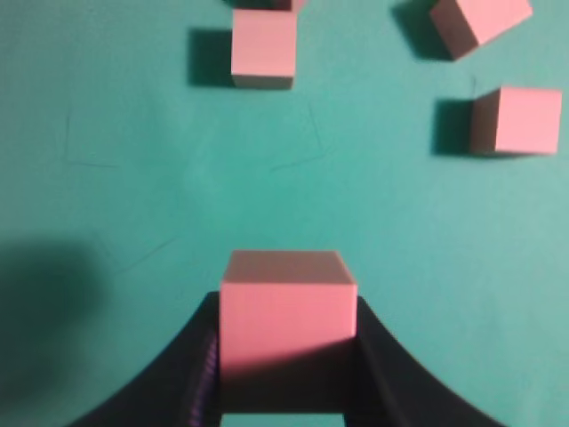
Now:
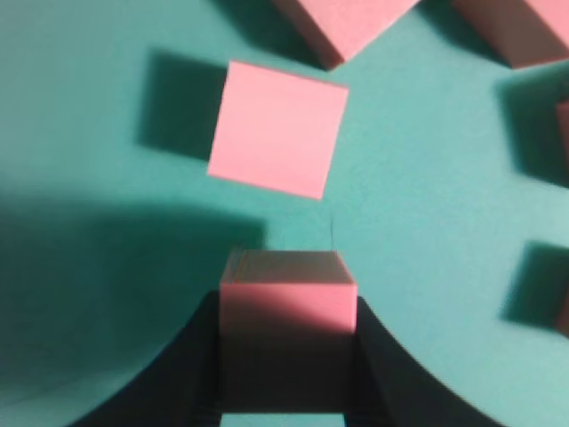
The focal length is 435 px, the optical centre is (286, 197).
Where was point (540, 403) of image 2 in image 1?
[475, 206]
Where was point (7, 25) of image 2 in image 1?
[107, 31]
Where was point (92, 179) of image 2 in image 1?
[165, 109]
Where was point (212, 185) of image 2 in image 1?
[234, 100]
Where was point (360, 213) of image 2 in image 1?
[326, 101]
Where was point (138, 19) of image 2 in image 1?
[177, 14]
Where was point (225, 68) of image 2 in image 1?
[230, 30]
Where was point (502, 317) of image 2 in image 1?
[432, 150]
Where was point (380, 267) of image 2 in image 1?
[346, 133]
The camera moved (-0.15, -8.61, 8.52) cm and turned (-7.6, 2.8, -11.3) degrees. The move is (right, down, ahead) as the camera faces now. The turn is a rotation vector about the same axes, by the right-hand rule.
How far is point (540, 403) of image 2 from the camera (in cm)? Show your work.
In image 1: (475, 206)
Lens distortion: small
Corrected for the turn = (475, 206) rotated by (7.6, -2.8, 11.3) degrees = (451, 183)
Shift in y = 183 - 403 = -220 px
Pixels from centre = 183 - 197 = -14 px
Depth = (focal length * move down - pixels from centre * move ahead) / shift = (435 * (-8.61) - (-14) * 8.52) / (-220) = (-3745.35 - (-119.28)) / (-220) = -3626.07 / (-220) = 16.5 cm
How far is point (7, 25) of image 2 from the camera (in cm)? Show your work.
In image 1: (107, 31)
Lens distortion: small
Corrected for the turn = (107, 31) rotated by (7.6, -2.8, 11.3) degrees = (114, -81)
Shift in x = 114 - 7 = 107 px
Pixels from centre = 114 - 286 = -172 px
Depth = (focal length * move right - pixels from centre * move ahead) / shift = (435 * (-0.15) - (-172) * 8.52) / 107 = (-65.25 - (-1465.44)) / 107 = 1400.19 / 107 = 13.1 cm
